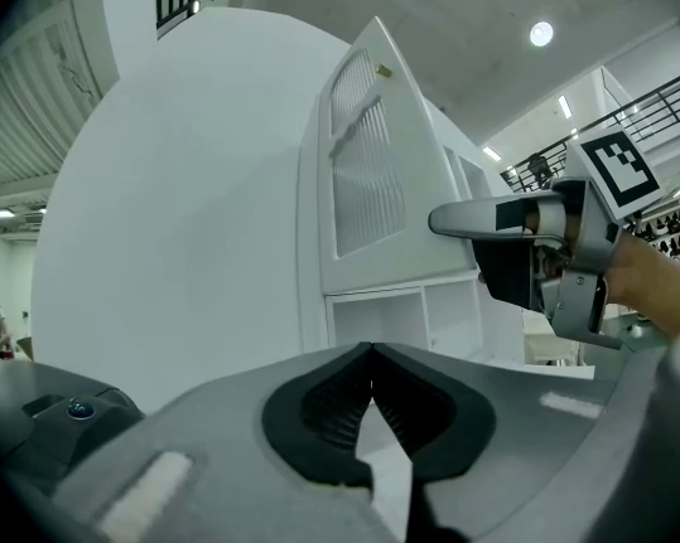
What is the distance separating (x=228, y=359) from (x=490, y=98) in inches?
245.84

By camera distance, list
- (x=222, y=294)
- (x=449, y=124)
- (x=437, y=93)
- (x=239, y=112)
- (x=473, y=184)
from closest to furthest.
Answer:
(x=222, y=294)
(x=239, y=112)
(x=473, y=184)
(x=449, y=124)
(x=437, y=93)

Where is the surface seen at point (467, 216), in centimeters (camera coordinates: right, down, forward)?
(9.6, -4.1, 12.1)

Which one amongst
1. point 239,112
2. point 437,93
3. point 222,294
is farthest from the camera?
point 437,93

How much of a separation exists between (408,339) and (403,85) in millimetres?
602

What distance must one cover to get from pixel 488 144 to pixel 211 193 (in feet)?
19.672

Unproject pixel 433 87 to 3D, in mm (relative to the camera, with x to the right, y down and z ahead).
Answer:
(1996, -4176, 2836)

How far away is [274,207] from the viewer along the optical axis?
633 millimetres

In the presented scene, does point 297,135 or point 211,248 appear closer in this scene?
point 211,248

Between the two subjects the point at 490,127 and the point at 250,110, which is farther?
the point at 490,127

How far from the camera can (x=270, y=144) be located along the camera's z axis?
655 millimetres

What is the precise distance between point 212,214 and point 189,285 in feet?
0.756

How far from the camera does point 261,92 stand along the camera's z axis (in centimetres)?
66.5

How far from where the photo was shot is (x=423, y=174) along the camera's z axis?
0.560 feet

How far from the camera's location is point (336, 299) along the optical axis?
1.319 ft

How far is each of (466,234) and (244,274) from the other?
0.596 m

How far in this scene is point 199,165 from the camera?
21.67 inches

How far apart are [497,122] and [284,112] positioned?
5565 millimetres

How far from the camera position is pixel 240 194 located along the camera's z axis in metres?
0.596

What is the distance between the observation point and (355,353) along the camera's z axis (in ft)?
0.324

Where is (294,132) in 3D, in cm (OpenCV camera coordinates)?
(-21.3, -59.3, 70.1)

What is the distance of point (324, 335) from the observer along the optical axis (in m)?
0.385

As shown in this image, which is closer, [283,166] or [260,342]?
[260,342]
